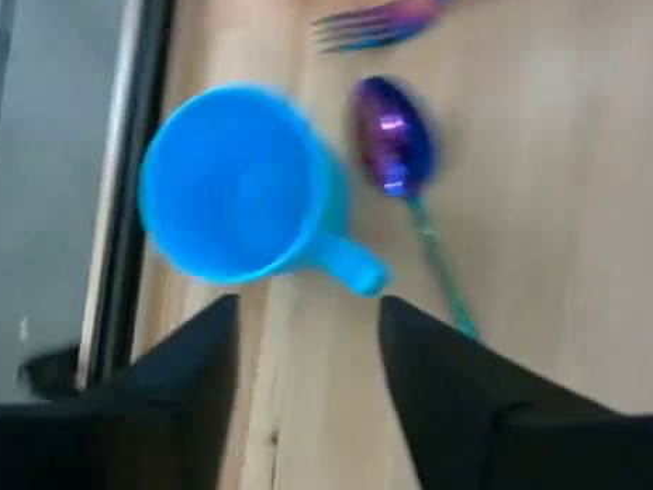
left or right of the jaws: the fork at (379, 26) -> Right.
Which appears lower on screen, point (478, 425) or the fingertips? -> Point (478, 425).
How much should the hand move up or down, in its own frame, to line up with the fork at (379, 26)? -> Up by 8.2 cm.
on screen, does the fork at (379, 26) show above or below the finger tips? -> Above.
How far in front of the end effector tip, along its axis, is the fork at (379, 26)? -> 19.2 cm.
